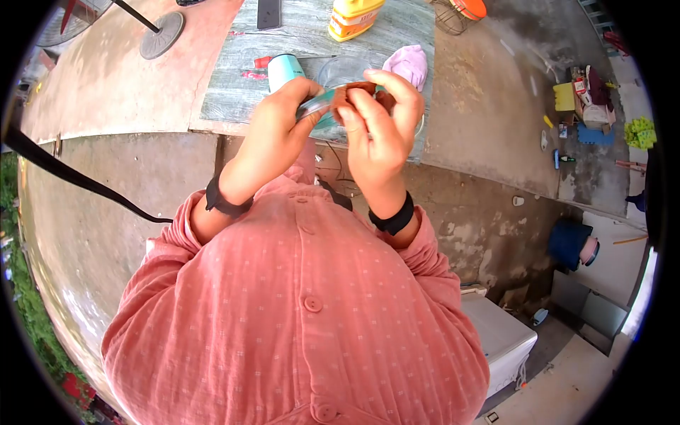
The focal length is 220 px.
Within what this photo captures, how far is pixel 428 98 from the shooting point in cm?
60.8

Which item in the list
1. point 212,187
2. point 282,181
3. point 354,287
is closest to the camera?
point 354,287

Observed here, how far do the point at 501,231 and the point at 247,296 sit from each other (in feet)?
7.440

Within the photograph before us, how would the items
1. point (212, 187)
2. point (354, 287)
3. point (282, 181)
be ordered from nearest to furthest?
1. point (354, 287)
2. point (212, 187)
3. point (282, 181)

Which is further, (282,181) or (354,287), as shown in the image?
(282,181)

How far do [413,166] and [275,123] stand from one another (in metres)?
1.367

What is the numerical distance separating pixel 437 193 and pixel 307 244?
147.1 cm

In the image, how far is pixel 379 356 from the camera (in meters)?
0.138

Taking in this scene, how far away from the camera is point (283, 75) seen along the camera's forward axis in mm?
439

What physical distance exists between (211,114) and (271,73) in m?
0.220

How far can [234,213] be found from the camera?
23.3cm

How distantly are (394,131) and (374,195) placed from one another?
84 millimetres

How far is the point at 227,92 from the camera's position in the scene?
0.525m

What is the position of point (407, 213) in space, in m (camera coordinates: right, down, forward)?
(0.100, 0.019, 0.273)

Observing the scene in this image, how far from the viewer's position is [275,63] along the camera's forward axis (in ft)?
1.468

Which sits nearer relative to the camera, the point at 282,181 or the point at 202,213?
the point at 202,213

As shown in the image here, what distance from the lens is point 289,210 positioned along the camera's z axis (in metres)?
0.288

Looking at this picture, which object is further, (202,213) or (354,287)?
(202,213)

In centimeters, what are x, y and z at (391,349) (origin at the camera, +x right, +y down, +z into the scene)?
(5.1, 12.6, 14.6)

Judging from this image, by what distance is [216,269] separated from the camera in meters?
0.168

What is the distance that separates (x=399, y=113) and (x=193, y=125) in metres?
1.214

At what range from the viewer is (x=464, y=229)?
1.470 meters

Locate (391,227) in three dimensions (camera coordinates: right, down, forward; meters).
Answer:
(0.078, 0.038, 0.273)
